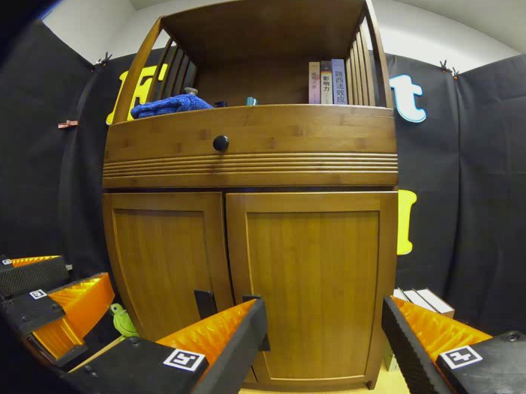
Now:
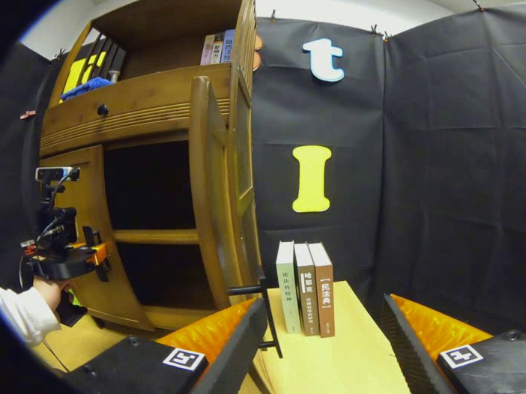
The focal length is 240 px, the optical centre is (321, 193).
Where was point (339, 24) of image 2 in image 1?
[411, 58]
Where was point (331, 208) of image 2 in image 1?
[413, 251]
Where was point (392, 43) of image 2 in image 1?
[462, 81]
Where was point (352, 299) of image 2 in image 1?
hidden
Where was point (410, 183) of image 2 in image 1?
[487, 225]
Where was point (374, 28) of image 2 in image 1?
[443, 64]
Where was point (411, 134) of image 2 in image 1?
[489, 177]
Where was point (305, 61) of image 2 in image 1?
[388, 98]
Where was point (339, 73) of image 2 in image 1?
[422, 114]
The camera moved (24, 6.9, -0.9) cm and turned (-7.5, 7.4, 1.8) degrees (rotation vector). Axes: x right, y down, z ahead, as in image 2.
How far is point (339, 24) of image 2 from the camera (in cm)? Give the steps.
In image 1: (411, 58)
Lens distortion: too large to triangulate
Depth by eye ≈ 100.4 cm
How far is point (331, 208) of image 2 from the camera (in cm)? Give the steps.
In image 1: (413, 251)
Lens distortion: too large to triangulate
Depth by eye ≈ 108.7 cm
